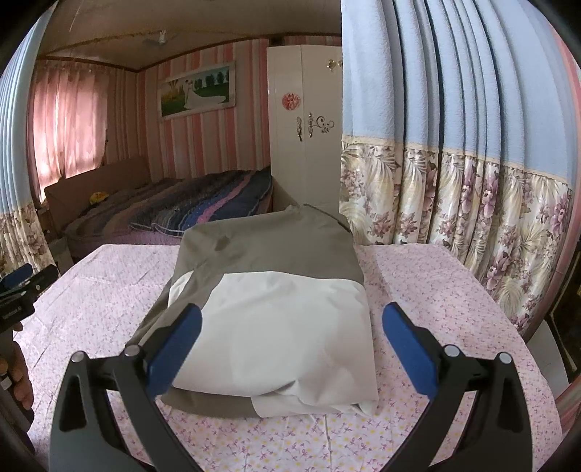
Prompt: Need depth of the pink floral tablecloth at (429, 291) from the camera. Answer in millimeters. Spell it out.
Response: Three hundred thirty millimetres

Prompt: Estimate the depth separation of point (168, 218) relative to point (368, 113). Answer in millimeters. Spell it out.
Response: Nine hundred sixty-one millimetres

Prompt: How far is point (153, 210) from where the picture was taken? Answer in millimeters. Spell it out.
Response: One thousand five hundred twenty-four millimetres

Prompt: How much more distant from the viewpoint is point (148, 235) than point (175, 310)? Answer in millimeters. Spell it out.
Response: One thousand one hundred one millimetres

